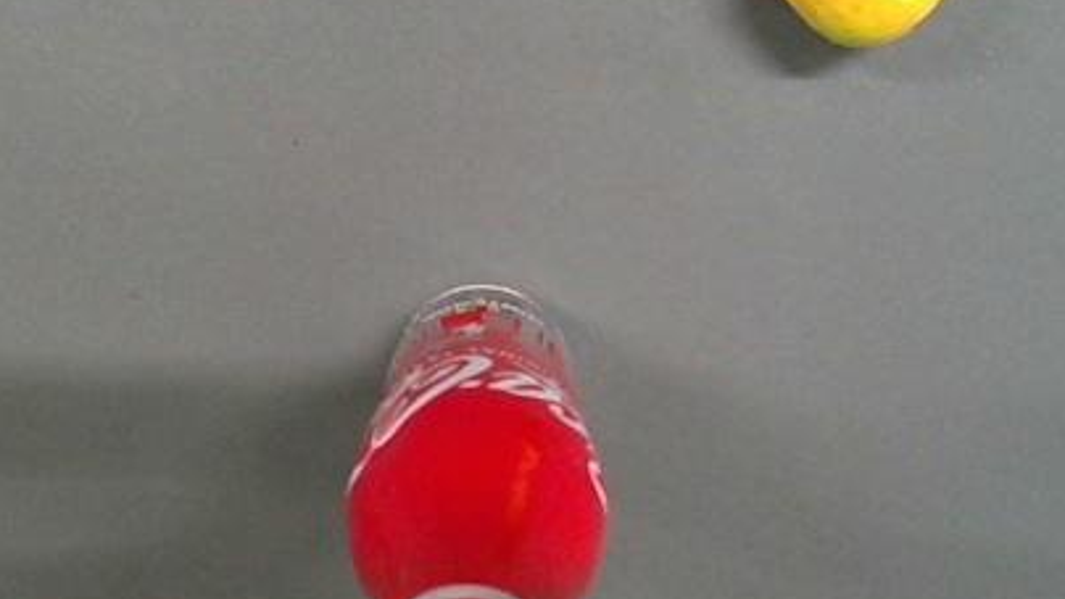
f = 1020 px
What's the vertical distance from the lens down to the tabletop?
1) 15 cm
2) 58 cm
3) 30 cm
3
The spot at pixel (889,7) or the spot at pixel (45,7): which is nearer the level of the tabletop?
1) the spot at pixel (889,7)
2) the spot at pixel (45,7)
2
